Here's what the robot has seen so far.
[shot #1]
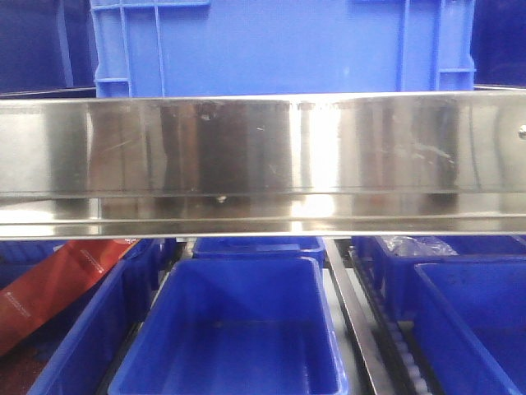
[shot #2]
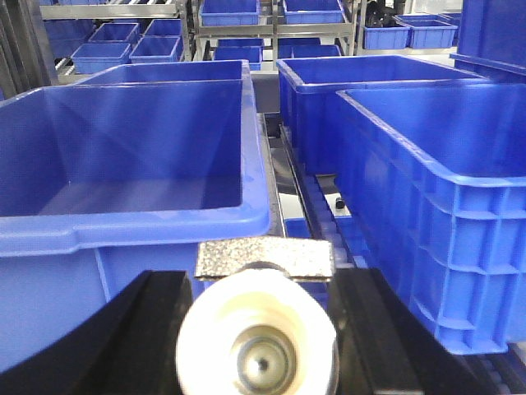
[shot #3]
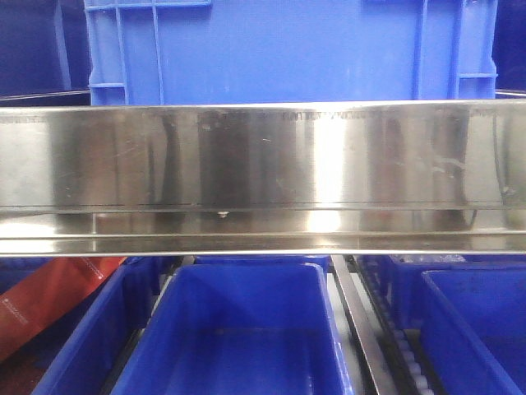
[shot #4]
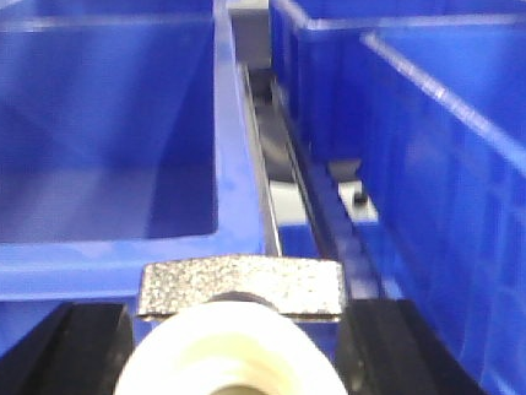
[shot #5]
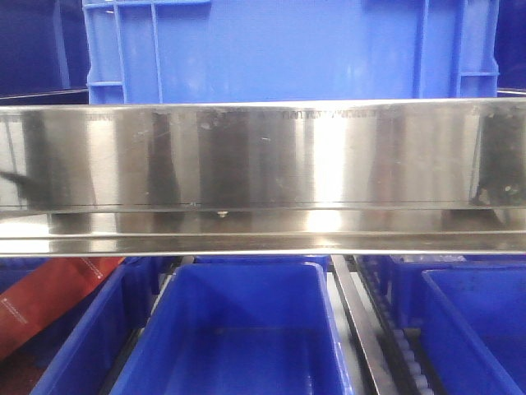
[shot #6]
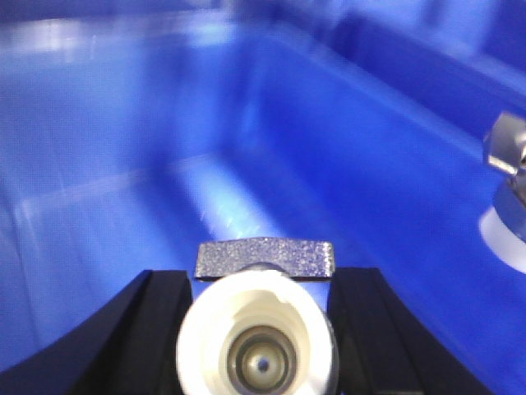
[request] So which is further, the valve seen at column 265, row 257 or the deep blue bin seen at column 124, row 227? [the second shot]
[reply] It's the deep blue bin.
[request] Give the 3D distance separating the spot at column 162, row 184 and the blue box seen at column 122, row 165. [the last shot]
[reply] About 0.048 metres apart.
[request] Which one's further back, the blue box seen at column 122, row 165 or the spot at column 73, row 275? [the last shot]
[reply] The blue box seen at column 122, row 165 is farther.
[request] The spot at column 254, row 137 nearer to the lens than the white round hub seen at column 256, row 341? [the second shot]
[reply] No.
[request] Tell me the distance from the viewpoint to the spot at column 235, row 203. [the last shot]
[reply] Around 0.454 metres.
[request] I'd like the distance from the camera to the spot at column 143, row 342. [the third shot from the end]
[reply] The camera is 0.095 metres from the spot at column 143, row 342.
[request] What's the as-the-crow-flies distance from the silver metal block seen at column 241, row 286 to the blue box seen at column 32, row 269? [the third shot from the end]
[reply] roughly 0.136 metres
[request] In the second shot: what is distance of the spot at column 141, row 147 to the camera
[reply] It's roughly 0.690 metres from the lens.
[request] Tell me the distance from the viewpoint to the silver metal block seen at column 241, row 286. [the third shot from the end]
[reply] 0.106 metres from the camera.
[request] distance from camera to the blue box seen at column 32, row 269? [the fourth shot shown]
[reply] Roughly 0.216 metres from the viewpoint.
